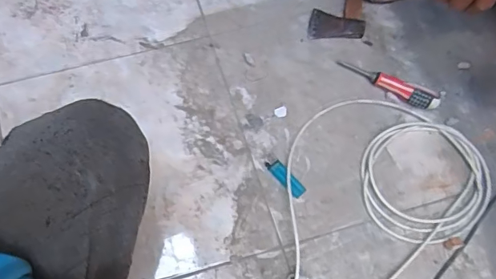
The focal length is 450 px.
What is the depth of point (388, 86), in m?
0.771
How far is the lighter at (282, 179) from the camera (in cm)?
73.8
